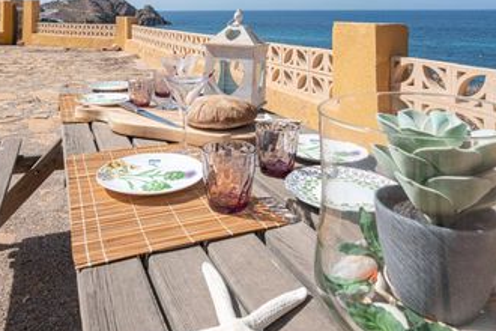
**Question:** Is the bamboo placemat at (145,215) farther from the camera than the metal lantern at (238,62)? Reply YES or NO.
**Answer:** NO

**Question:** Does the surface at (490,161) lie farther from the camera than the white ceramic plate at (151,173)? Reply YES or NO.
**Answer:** NO

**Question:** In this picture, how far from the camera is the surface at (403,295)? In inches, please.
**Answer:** 24 inches

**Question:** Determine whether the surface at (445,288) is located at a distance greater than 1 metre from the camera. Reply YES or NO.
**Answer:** NO

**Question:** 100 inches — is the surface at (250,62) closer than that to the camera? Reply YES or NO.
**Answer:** YES

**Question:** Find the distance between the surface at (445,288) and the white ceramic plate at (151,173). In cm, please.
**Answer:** 67 centimetres

